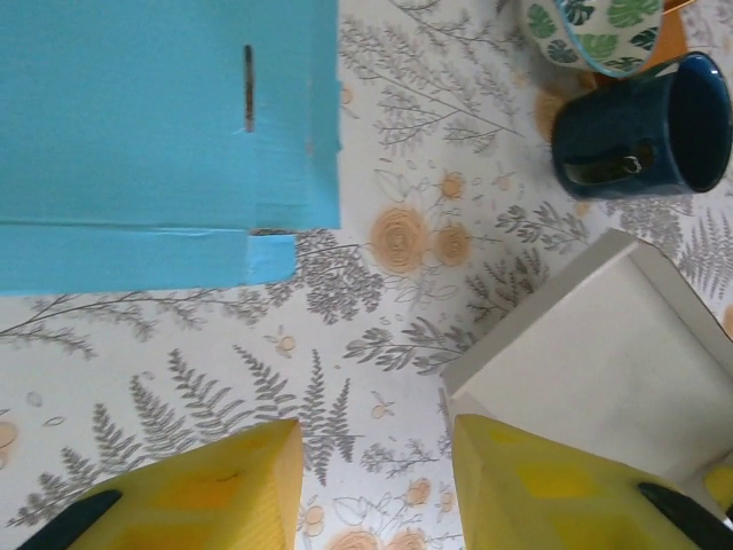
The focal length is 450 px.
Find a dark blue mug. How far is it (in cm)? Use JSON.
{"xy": [647, 134], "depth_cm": 27.4}
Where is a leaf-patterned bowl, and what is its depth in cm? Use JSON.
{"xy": [607, 37], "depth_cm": 32.8}
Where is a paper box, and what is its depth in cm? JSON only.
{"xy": [609, 363], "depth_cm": 27.6}
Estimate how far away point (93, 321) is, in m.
0.193
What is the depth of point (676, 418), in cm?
29.1
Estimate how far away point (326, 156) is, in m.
0.235
